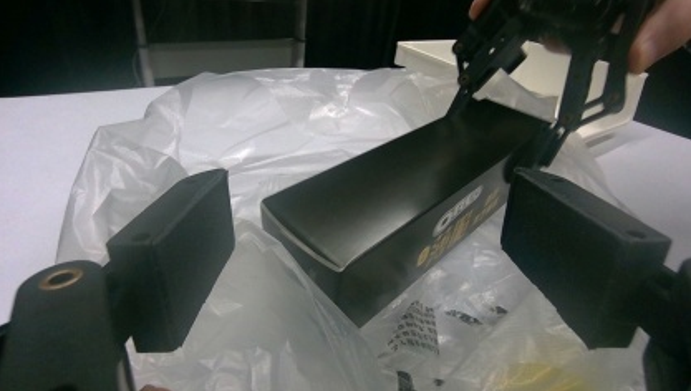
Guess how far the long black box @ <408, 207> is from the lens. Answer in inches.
5.9 inches
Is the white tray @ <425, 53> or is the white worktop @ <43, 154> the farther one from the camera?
the white tray
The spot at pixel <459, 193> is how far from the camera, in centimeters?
16.6 centimeters
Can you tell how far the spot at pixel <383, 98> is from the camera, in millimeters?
313 millimeters
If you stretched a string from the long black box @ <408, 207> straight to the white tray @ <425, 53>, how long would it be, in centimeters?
32.7 centimeters
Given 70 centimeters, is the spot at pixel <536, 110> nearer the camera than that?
yes
